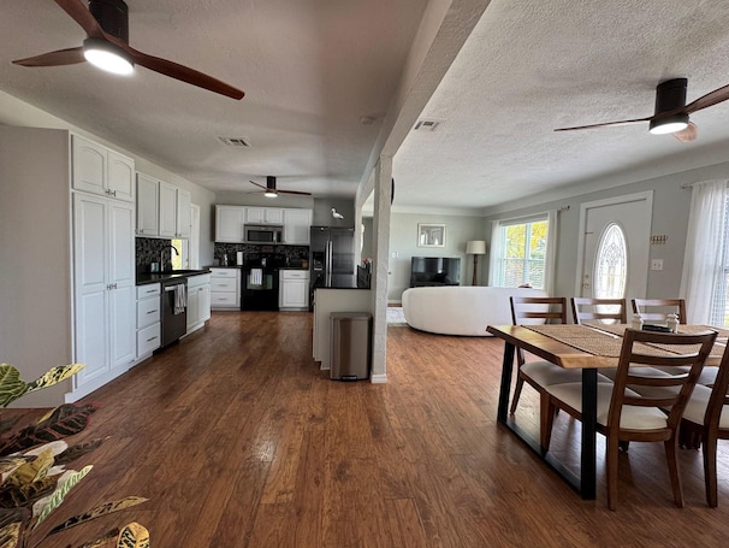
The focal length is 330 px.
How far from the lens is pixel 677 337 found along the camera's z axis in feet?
4.98

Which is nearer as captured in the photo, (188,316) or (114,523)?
(114,523)

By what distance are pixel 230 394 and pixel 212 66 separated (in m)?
2.50

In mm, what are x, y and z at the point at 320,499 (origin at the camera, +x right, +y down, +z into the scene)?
(-226, 1152, 1721)

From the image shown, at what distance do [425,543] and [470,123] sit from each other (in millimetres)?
2980

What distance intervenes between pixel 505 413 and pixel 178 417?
246 cm

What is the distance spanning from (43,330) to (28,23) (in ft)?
6.76

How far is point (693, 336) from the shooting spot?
1539 millimetres

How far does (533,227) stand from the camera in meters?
6.68

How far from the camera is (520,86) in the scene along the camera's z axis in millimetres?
2233

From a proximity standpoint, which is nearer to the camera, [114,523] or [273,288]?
[114,523]

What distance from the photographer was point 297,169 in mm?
4677

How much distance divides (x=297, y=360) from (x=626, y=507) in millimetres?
2973

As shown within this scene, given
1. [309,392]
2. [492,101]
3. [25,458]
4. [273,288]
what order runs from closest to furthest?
[25,458]
[492,101]
[309,392]
[273,288]

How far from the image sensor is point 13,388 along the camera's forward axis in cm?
68

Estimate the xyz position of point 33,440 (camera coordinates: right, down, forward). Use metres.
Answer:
(-0.67, 0.34, 0.68)

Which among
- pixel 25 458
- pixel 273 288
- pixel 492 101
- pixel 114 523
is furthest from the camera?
pixel 273 288

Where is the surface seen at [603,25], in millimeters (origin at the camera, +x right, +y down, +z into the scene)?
(1206, -1254, 1644)

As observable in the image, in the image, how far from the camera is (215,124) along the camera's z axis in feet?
10.2

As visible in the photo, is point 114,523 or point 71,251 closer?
point 114,523

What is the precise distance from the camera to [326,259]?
647cm

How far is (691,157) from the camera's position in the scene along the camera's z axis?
11.6 feet

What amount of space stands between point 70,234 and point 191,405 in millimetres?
1621
